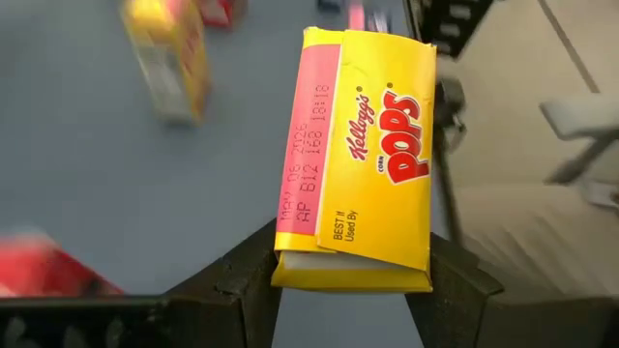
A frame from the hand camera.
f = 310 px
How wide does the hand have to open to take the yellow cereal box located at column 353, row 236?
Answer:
3.5 cm.
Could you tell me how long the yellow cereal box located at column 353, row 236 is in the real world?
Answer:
6.7 cm.
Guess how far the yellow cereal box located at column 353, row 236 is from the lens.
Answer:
7.0 cm.
